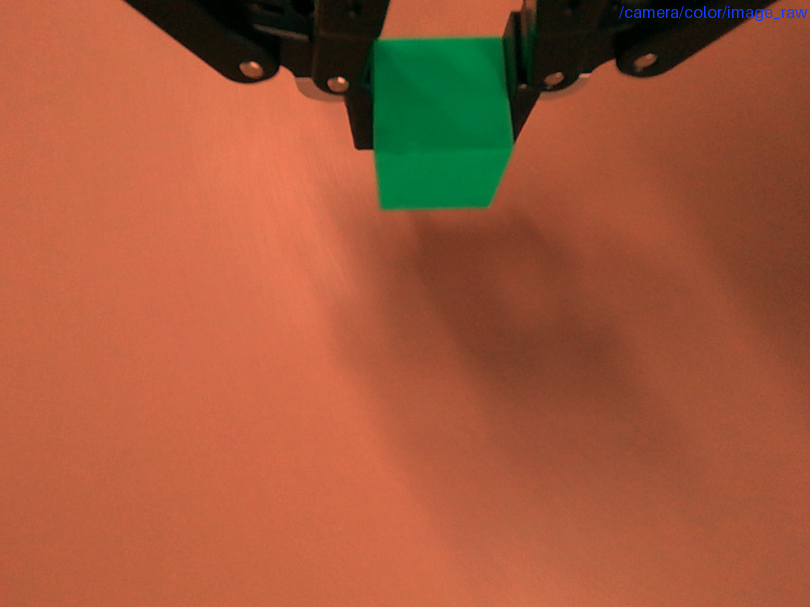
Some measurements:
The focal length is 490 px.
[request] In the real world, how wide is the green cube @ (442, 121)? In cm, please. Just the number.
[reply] 3.6
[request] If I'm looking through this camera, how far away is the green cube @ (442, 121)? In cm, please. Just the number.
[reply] 12.7
